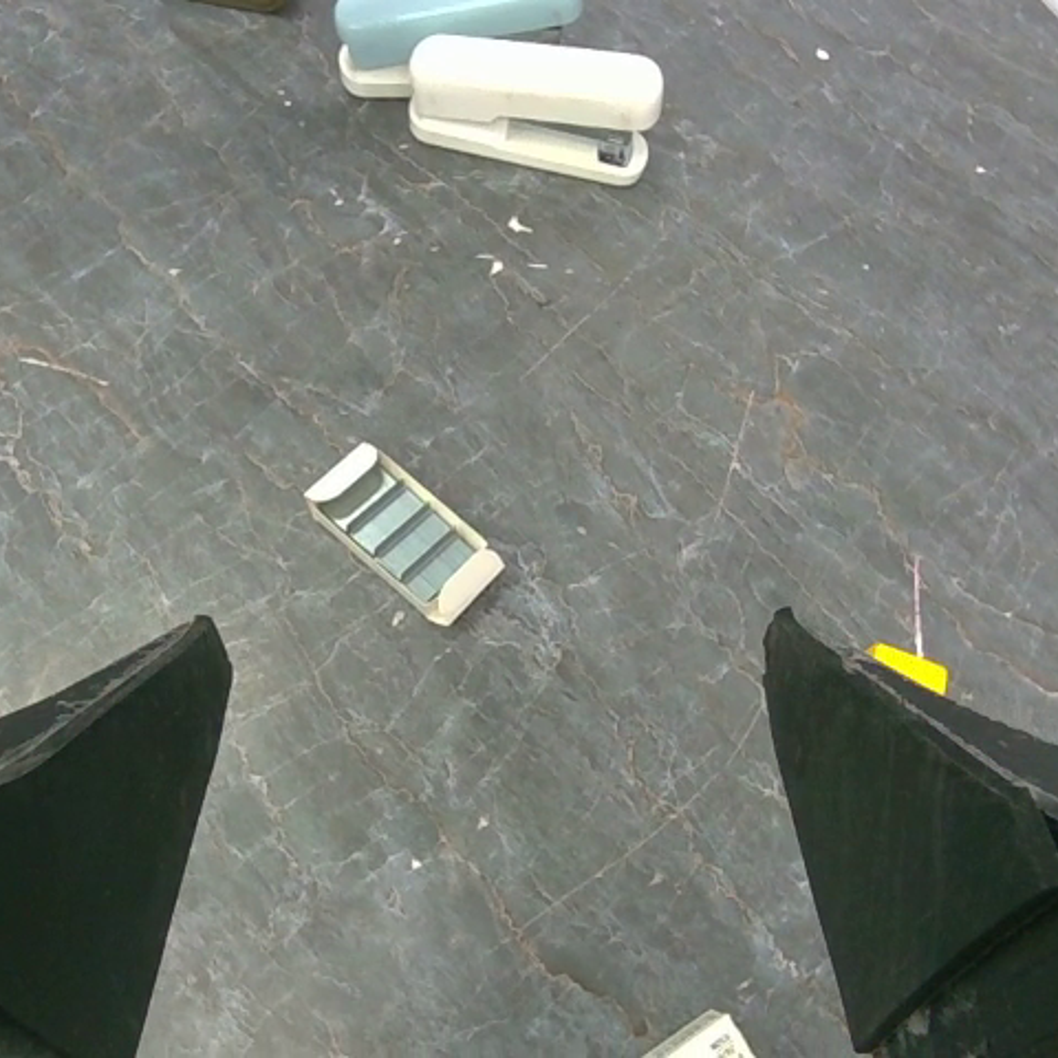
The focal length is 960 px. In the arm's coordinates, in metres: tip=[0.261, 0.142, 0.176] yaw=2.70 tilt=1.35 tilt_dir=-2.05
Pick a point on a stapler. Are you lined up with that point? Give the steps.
Stapler: at (549, 109)
Where the gripper would land if it went straight down: (421, 818)
Offset right in the image ≈ 0.040 m
Offset up in the image ≈ 0.276 m
Image right, in the arm's axes = (cos(yaw), sin(yaw)) = (cos(2.70), sin(2.70)) = (-0.904, 0.427)
Image up, in the arm's axes = (-sin(yaw), cos(yaw)) = (-0.427, -0.904)
Move = offset right × image right + offset up × image up = 0.040 × (-0.904, 0.427) + 0.276 × (-0.427, -0.904) = (-0.154, -0.232) m
Target = tip + move = (0.261, 0.142) + (-0.154, -0.232) = (0.107, -0.090) m
Distance to move = √((-0.154)² + (-0.232)²) = 0.278 m
Lined up (within 0.02 m)? 0.278 ≥ 0.02, so no
